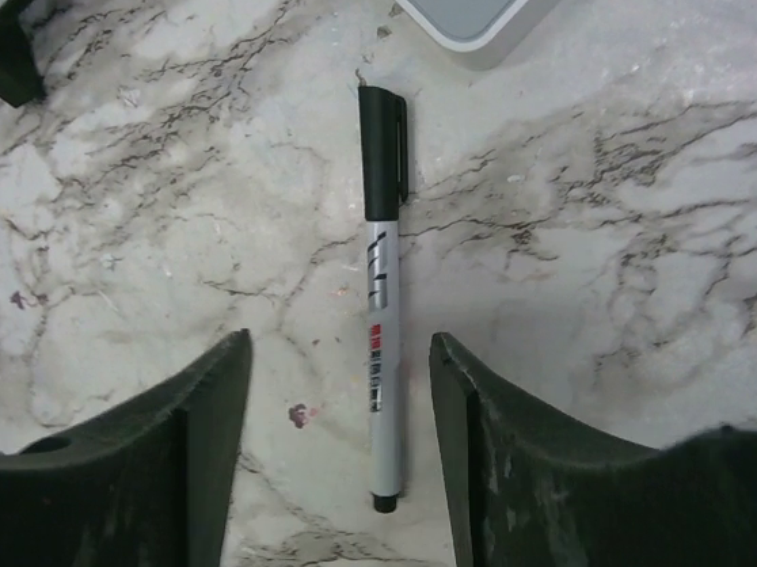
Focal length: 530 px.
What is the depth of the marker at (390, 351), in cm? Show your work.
True size ≈ 13.9 cm
Edges: (382, 89), (396, 504)
Size in the image = √((396 - 382)² + (504 - 89)²) = 415 px
Distance from the camera = focal length × true size / size in the image = 530 × 13.9 / 415 = 17.8 cm
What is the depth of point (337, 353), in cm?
19.0
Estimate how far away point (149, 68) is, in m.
0.203
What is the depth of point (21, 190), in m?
0.237
